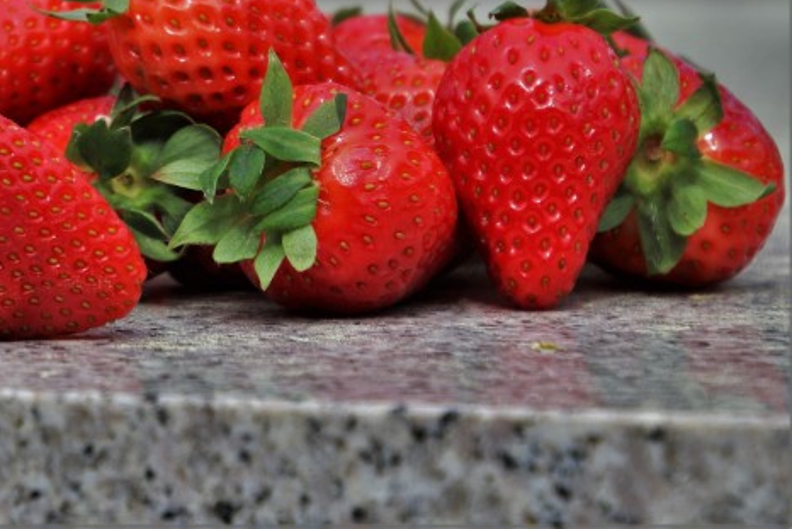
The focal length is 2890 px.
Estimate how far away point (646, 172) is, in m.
0.43
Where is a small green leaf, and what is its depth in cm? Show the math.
Position in the image: (728, 184)
Edge pixels: (695, 176), (770, 193)
Size in pixels = sqrt((770 - 695)^2 + (193 - 176)^2) = 77 px
Real size: about 1.1 cm
Depth = focal length * real size / size in pixels = 2890 * 1.1 / 77 = 41.3 cm
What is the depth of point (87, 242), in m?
0.40
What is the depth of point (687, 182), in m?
0.43
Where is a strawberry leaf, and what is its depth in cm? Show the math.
Position in the image: (286, 143)
Edge pixels: (242, 133), (322, 153)
Size in pixels = sqrt((322 - 242)^2 + (153 - 133)^2) = 82 px
Real size: about 1.1 cm
Depth = focal length * real size / size in pixels = 2890 * 1.1 / 82 = 38.8 cm
